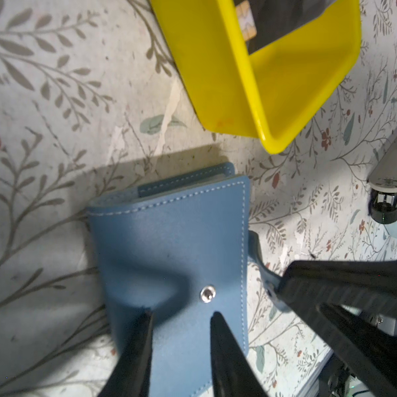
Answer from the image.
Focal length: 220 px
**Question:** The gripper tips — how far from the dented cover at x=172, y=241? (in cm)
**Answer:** 3.6 centimetres.

